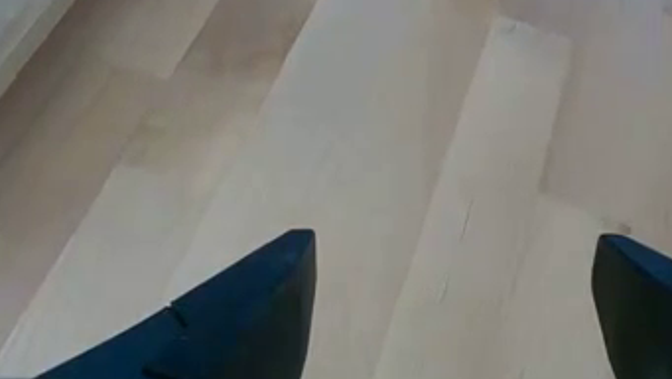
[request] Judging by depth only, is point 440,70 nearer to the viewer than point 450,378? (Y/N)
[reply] N
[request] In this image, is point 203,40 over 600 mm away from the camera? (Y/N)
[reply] N
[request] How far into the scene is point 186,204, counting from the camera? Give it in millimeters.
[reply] 292
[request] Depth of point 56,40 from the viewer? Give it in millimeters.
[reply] 327
